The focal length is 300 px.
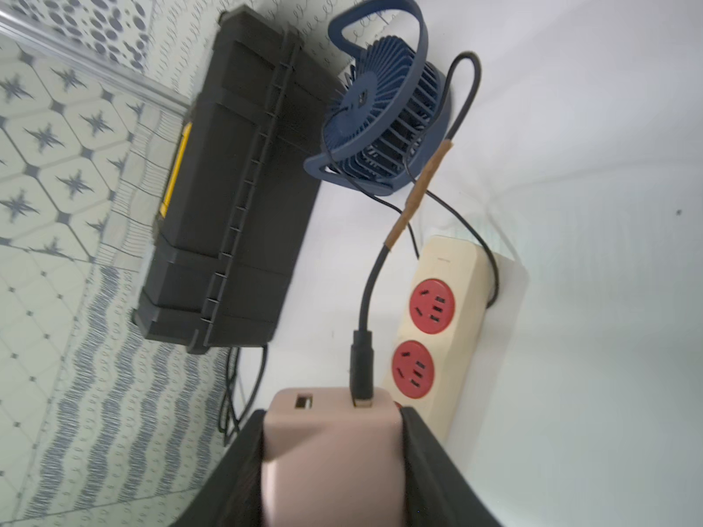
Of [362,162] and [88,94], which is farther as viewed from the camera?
[88,94]

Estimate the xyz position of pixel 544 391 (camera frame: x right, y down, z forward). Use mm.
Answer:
(115, 72, 188)

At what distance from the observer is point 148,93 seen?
549mm

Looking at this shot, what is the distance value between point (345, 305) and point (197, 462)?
48.8 centimetres

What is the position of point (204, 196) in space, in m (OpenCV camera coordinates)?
(-0.176, -0.076, 0.341)

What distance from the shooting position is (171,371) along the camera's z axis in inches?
21.58

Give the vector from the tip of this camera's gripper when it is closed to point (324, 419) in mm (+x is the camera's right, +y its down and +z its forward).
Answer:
(-1, -12, -20)

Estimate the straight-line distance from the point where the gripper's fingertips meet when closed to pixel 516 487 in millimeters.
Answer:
159

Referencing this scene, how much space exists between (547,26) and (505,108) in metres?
0.061

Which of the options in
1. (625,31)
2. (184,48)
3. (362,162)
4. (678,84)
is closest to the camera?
(678,84)

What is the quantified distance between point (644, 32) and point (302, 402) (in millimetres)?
278

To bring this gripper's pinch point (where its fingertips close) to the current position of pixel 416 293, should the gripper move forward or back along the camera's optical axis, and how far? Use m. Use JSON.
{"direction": "forward", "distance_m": 0.133}

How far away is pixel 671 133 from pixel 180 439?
2.408ft

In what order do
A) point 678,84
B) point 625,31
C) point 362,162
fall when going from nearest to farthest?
point 678,84, point 625,31, point 362,162

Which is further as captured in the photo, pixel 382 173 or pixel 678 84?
pixel 382 173

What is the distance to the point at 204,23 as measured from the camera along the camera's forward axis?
1.425ft

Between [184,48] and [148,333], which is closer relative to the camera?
[148,333]

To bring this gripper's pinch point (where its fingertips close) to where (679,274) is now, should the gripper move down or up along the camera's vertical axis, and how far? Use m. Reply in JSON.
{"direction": "up", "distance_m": 0.044}

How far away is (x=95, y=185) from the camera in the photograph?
19.47 inches

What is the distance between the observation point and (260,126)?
0.360 m

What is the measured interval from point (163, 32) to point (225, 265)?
0.389m

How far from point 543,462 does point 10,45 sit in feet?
2.764

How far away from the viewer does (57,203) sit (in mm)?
459

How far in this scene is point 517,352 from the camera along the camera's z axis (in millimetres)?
203

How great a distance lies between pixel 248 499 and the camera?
72 millimetres

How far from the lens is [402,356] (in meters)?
0.226

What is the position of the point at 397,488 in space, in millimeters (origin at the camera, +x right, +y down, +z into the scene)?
(11, 52, 75)
